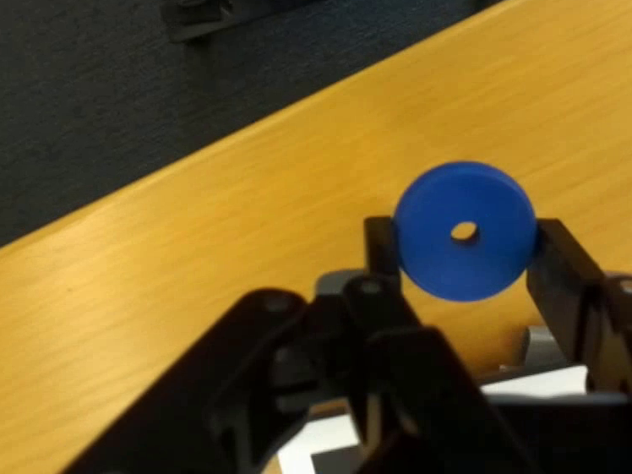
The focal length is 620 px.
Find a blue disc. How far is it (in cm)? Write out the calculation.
Pixel: (468, 273)
Edge pixels: (460, 162), (474, 300)
Span in pixels = √((474 − 460)² + (300 − 162)²) = 139 px
Physical span ≈ 3.7 cm
Depth = focal length × physical span / span in pixels = 620 × 3.7 / 139 = 16.5 cm
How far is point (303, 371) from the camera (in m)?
0.116
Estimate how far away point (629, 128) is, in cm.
21.0
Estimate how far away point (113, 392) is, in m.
0.215
